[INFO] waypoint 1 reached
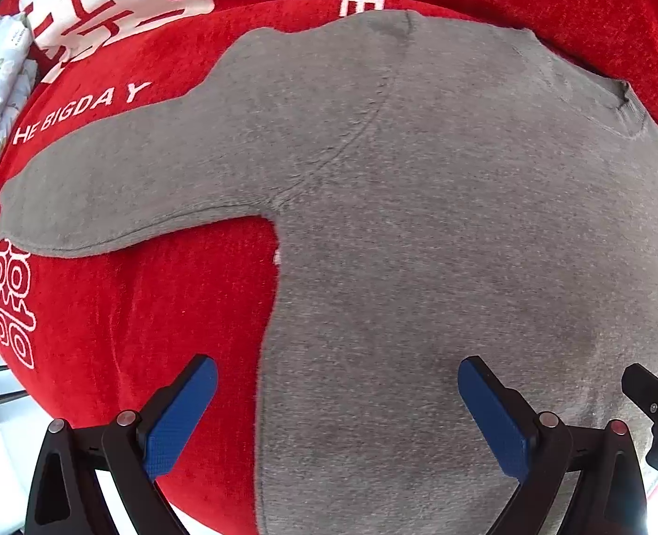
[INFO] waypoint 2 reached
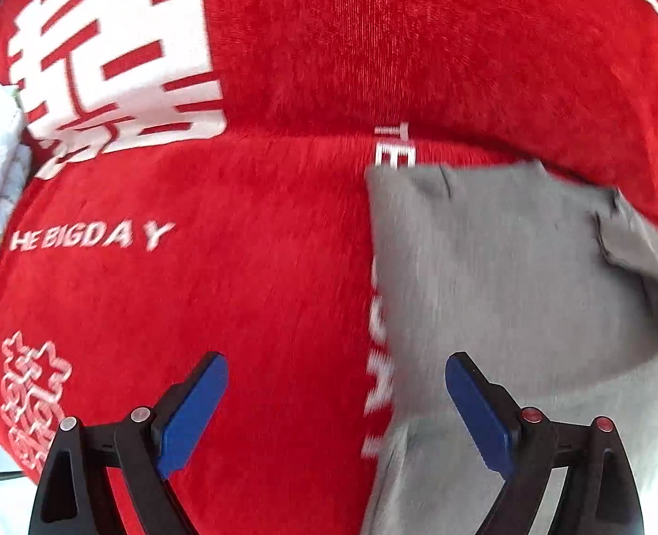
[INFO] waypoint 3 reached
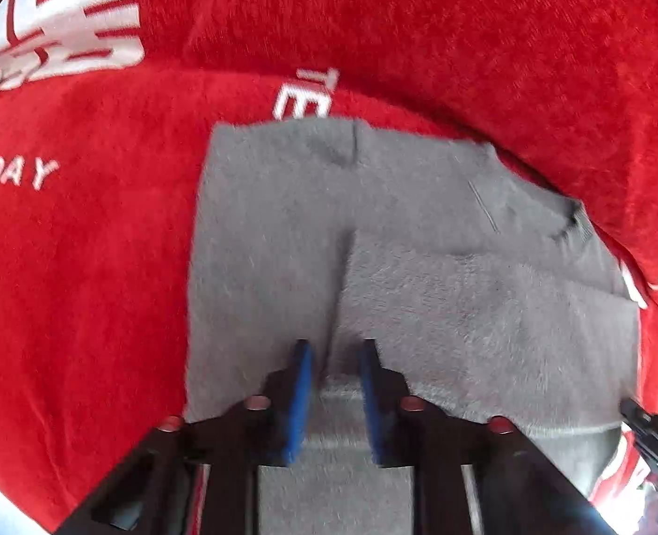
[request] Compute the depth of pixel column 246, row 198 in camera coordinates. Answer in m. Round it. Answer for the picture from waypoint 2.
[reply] 0.20 meters from the camera.
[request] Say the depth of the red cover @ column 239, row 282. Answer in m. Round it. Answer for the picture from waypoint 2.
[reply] Estimated at 0.18 meters.
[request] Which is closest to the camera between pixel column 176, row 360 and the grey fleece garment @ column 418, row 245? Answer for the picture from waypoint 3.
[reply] Pixel column 176, row 360 is nearer the lens.
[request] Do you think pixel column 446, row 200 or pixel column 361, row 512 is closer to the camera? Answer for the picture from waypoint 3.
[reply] pixel column 361, row 512
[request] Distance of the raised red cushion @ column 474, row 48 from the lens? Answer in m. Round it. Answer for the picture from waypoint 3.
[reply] Roughly 0.11 meters.
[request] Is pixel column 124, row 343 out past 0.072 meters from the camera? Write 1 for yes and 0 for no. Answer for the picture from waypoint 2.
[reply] 1
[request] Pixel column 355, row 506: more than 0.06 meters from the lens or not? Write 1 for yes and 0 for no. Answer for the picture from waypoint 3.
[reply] 1
